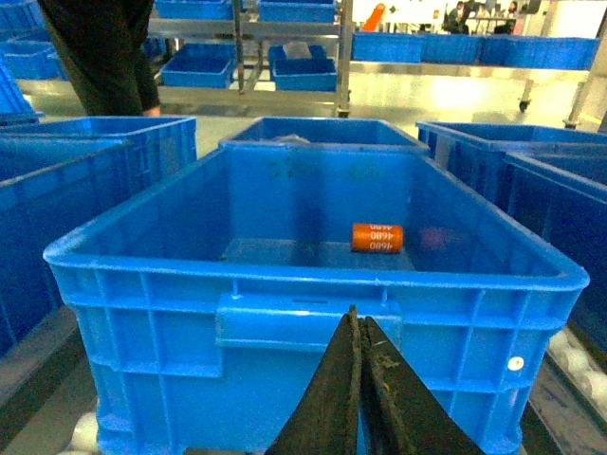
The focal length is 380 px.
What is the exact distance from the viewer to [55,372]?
13.88 inches

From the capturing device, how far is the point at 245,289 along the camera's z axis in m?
0.213

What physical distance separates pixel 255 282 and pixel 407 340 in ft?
0.317

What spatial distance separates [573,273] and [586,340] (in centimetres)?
29.0

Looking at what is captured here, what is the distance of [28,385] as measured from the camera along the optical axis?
32.3 centimetres

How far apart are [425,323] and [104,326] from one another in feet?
0.631

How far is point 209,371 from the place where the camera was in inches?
9.44

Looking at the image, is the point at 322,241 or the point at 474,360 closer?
the point at 474,360

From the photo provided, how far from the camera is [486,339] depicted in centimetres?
22.6

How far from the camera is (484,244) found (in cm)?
32.8

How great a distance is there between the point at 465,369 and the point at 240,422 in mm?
153

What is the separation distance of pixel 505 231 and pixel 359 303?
0.499ft

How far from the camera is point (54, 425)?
0.318 m

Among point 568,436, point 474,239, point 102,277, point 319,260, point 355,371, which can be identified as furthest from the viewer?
point 319,260

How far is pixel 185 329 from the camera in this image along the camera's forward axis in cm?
22.9

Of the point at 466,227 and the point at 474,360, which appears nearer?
the point at 474,360

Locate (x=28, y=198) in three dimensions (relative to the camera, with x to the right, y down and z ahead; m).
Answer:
(-0.292, -0.039, 0.393)

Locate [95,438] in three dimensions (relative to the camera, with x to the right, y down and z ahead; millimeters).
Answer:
(-167, 158, 295)

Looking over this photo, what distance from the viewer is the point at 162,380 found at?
240 millimetres

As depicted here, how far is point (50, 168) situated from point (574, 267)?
0.503 metres

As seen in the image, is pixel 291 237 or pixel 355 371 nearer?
pixel 355 371

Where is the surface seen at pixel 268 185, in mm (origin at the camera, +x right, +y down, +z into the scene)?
(-66, -80, 606)

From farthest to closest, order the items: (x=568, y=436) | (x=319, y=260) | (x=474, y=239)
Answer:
1. (x=319, y=260)
2. (x=474, y=239)
3. (x=568, y=436)
